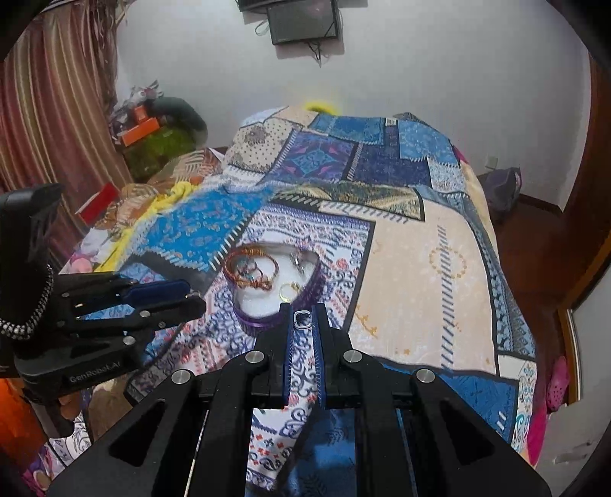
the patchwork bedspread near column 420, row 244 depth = 28 cm
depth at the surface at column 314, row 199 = 36 cm
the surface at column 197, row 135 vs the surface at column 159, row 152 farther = The surface at column 197, row 135
